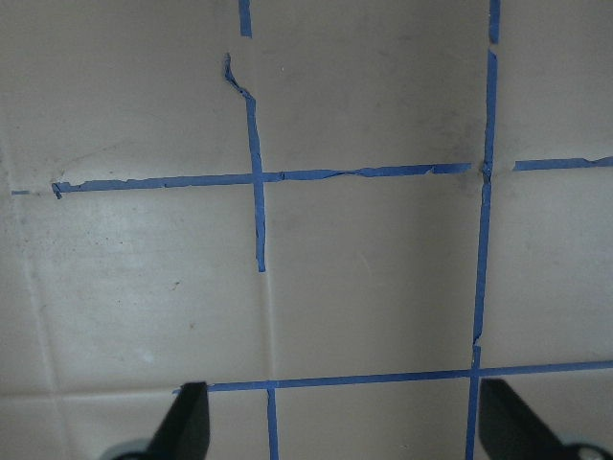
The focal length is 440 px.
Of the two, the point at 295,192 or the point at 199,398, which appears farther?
the point at 295,192

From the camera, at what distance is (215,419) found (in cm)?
52.0

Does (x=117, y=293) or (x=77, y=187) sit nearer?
(x=77, y=187)

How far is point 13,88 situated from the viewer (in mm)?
424

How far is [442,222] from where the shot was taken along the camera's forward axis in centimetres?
47.2

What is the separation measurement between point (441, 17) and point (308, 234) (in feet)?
0.813

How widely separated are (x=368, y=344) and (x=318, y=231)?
14.5 centimetres

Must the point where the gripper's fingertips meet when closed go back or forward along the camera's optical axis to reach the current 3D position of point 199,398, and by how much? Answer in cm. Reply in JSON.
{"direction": "back", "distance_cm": 2.6}

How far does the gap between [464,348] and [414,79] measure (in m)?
0.304

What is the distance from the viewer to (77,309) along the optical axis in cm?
48.1

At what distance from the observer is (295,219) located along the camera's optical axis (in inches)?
18.32

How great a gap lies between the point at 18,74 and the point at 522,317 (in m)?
0.582

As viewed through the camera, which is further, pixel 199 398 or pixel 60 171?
pixel 60 171

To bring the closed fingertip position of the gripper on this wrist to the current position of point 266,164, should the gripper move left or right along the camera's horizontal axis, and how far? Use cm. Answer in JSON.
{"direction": "left", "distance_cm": 5.7}

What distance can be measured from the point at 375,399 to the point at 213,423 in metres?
0.194

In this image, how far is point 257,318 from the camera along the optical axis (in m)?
0.491

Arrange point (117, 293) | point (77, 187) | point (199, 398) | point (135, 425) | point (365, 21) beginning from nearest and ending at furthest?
point (199, 398) < point (365, 21) < point (77, 187) < point (117, 293) < point (135, 425)

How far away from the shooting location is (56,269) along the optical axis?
1.541 ft

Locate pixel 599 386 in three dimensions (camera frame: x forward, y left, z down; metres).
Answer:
(0.528, -0.344, 0.192)

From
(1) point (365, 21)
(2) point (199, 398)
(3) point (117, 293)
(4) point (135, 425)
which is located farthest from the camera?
(4) point (135, 425)

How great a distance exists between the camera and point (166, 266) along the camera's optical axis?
47.3 centimetres

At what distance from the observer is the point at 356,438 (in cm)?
53.3

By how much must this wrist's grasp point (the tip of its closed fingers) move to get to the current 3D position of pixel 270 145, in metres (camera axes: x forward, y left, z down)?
(0.286, 0.053, -0.142)

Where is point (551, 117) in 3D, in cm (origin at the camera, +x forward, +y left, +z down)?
(44.8, -24.3, -11.1)

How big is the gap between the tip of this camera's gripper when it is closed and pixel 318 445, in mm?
426

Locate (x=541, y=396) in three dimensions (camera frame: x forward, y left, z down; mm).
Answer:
(528, -275, 203)
